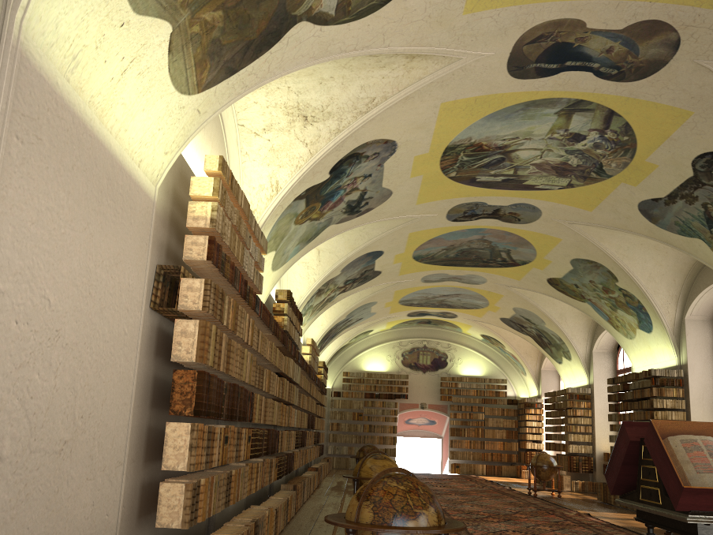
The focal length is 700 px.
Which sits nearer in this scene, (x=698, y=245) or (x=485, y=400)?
(x=698, y=245)

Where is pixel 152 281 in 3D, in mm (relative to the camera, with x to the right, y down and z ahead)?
(-2261, 153, 7745)

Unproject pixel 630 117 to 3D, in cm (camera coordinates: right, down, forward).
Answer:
(484, -265, 1238)

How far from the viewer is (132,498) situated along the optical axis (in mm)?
7333

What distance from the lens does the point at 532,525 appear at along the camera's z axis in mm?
14552

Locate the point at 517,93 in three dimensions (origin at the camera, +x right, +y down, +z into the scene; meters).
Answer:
(2.73, -2.94, 11.86)

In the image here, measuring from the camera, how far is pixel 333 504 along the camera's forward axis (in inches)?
679

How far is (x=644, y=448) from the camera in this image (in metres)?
6.68

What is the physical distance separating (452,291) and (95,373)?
23.1 metres

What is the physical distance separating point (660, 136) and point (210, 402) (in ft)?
31.2

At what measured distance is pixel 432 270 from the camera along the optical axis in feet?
80.5

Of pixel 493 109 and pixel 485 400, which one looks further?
pixel 485 400

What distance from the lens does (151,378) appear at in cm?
783

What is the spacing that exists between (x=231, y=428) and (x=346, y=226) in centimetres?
779

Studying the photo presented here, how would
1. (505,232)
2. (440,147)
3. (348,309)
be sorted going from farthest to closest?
(348,309)
(505,232)
(440,147)

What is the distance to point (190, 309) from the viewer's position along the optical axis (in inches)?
301

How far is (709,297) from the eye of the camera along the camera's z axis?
1877cm

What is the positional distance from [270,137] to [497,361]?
91.5ft

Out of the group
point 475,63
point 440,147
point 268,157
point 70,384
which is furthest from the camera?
point 440,147

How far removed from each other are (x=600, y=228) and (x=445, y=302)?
1317 centimetres

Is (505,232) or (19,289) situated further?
(505,232)

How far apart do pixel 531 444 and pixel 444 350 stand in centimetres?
649

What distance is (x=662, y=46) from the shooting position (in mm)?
10274
